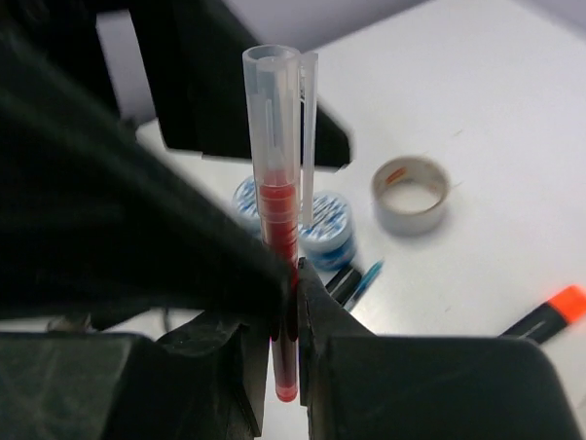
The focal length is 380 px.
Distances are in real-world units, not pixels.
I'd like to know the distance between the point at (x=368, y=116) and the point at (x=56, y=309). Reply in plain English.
Somewhere around 53.2cm.
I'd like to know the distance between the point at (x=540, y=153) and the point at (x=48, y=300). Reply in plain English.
Somewhere around 53.3cm.
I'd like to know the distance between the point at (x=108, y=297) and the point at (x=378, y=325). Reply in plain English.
Somewhere around 35.2cm.
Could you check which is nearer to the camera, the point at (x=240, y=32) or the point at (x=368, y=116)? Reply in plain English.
The point at (x=240, y=32) is closest.
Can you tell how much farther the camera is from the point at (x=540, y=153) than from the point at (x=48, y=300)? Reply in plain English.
The gap is 38.3cm.
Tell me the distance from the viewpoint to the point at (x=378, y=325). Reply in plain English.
Maybe 39.5cm.
